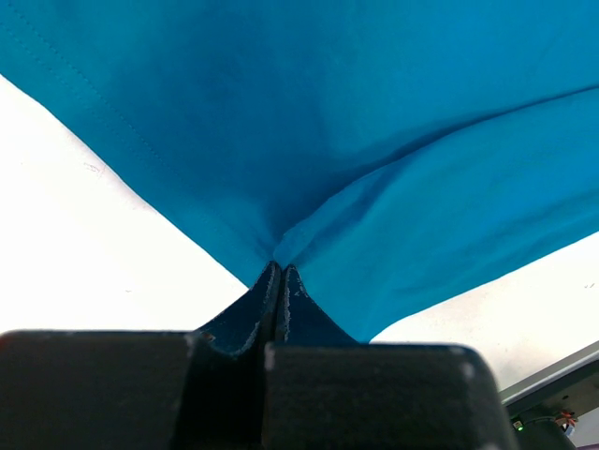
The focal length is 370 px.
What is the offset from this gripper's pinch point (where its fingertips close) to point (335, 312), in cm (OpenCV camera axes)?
(2.9, 3.5, 7.7)

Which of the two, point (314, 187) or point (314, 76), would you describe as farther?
point (314, 187)

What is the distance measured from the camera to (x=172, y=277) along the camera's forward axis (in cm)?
19.9

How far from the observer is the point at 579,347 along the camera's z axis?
322 mm

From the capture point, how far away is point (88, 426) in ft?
0.095

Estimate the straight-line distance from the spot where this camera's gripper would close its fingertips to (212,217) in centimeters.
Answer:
5.6

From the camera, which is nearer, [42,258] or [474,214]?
[42,258]

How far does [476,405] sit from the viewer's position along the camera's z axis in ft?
0.098

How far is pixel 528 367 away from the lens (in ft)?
1.061

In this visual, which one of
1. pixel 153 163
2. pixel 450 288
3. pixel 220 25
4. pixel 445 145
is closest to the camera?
pixel 220 25

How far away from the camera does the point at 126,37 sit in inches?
5.39

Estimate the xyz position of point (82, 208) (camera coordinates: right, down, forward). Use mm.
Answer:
(-100, -9, 169)

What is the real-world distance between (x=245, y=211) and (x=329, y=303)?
0.079 m

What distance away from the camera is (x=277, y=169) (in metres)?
0.178

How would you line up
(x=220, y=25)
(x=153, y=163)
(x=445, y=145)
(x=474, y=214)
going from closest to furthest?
1. (x=220, y=25)
2. (x=153, y=163)
3. (x=445, y=145)
4. (x=474, y=214)

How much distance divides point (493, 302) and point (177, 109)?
0.807 feet

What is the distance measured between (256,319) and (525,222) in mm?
201

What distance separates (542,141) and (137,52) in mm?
202

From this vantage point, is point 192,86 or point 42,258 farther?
point 42,258

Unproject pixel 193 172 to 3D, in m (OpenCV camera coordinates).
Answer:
(-0.049, -0.025, 0.170)

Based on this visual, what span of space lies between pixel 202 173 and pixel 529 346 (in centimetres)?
30.2

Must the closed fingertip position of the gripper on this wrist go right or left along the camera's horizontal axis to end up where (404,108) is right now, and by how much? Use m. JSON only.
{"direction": "right", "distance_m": 0.057}

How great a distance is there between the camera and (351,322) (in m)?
0.233

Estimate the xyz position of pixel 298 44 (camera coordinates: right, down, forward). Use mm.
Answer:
(0, -75, 150)

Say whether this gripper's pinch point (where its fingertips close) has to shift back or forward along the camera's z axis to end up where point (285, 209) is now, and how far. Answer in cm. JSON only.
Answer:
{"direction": "forward", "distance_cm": 4.1}

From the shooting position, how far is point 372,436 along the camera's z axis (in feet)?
0.094

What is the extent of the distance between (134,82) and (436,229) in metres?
0.170
